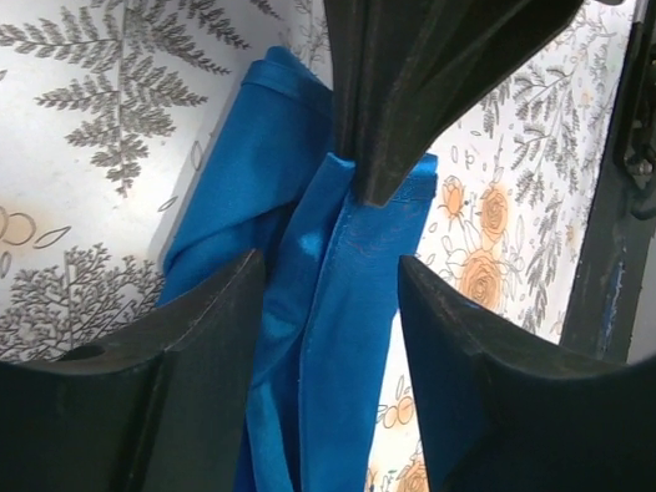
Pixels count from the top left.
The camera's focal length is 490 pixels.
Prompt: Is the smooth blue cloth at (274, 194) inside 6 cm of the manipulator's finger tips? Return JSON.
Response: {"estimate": true}

